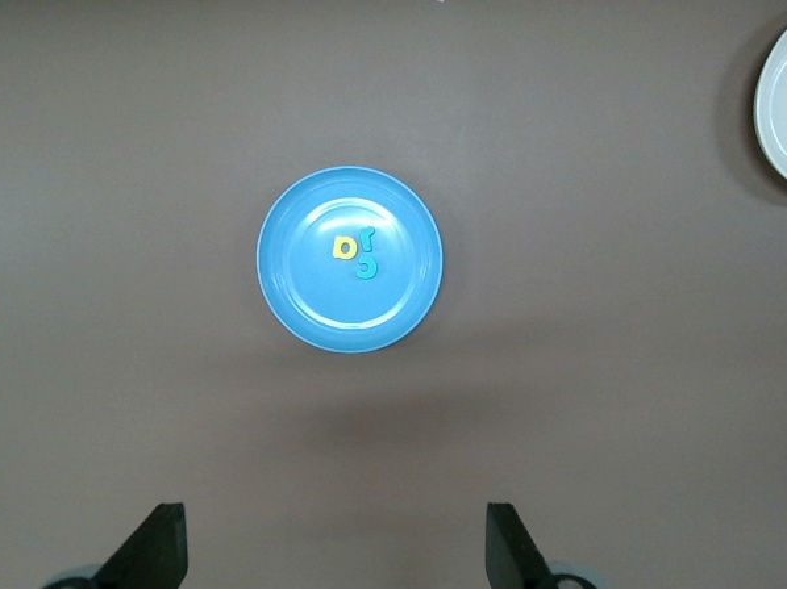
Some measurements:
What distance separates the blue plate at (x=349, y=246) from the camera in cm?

56.0 cm

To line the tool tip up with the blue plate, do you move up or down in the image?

Up

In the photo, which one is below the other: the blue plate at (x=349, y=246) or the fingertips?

The fingertips

